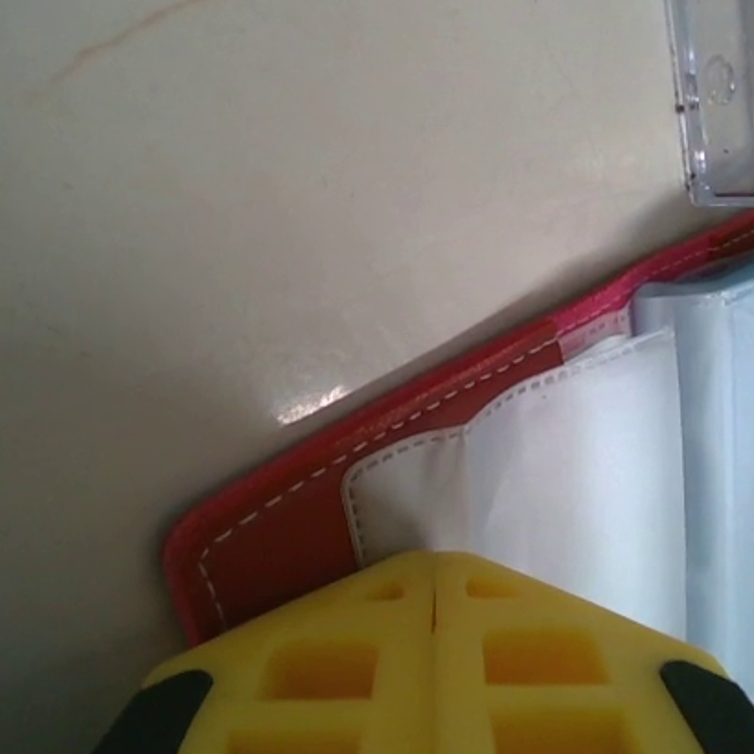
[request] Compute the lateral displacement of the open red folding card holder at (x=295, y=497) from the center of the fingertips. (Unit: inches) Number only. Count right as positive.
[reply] -0.6
